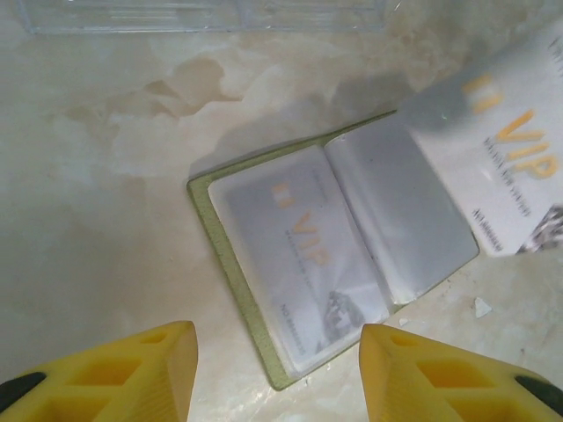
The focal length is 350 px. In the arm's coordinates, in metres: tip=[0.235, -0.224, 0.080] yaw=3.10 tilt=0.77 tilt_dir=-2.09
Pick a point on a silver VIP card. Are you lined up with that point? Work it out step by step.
Silver VIP card: at (313, 279)
Spot straight below the gripper: (216, 319)
Error right in the picture ≈ 0.043 m
Error up in the picture ≈ 0.018 m
Picture right, in the arm's axes = (cos(yaw), sin(yaw)) = (cos(3.10), sin(3.10)) = (-0.999, 0.042)
Picture up, in the arm's axes = (-sin(yaw), cos(yaw)) = (-0.042, -0.999)
Move = error right × picture right + error up × picture up = 0.043 × (-0.999, 0.042) + 0.018 × (-0.042, -0.999) = (-0.044, -0.016) m
Target = tip + move = (0.235, -0.224) + (-0.044, -0.016) = (0.191, -0.240) m
Distance to move = √((-0.044)² + (-0.016)²) = 0.047 m
Lined up (within 0.02 m)? 0.047 ≥ 0.02, so no
